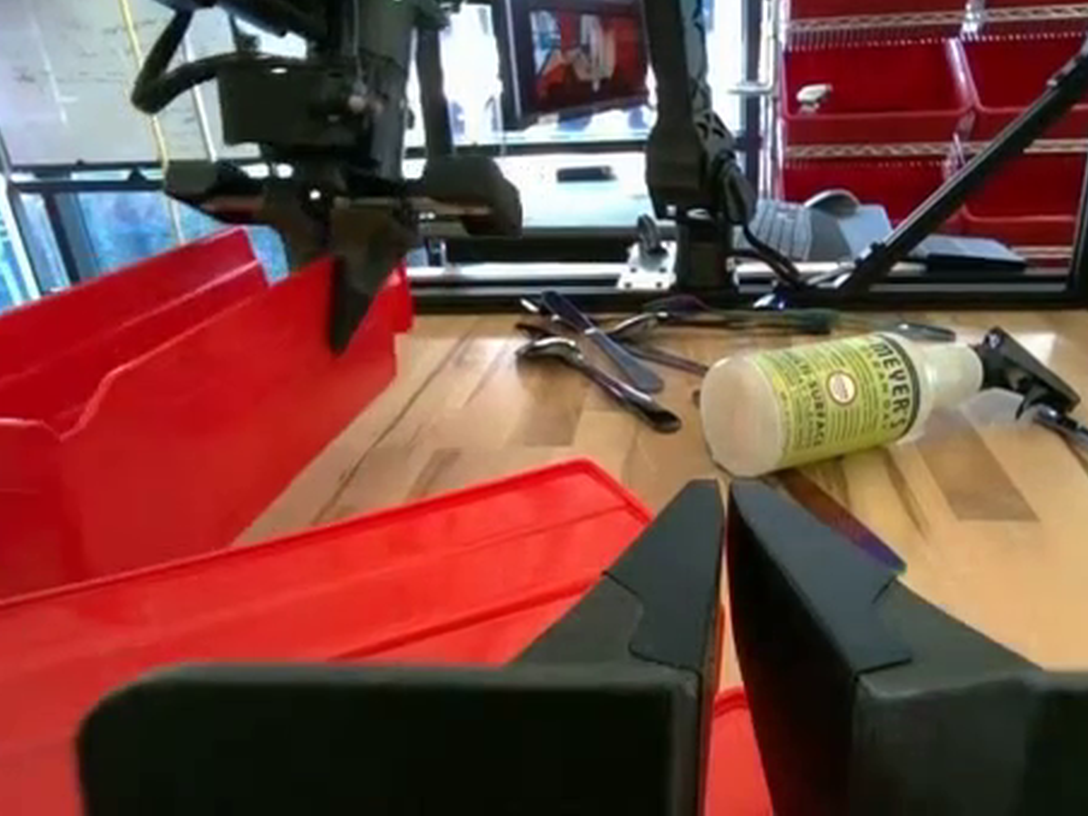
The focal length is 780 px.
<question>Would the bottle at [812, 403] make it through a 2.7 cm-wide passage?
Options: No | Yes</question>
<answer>No</answer>
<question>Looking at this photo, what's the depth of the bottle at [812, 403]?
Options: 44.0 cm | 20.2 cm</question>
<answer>44.0 cm</answer>
